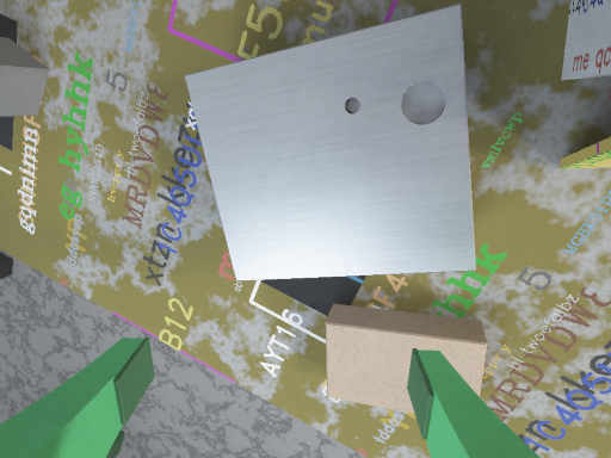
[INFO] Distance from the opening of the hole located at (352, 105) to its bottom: 0.7 centimetres
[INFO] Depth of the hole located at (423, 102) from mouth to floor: 0.6 centimetres
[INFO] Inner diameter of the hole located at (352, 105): 0.6 centimetres
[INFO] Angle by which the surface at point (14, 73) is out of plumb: 1°
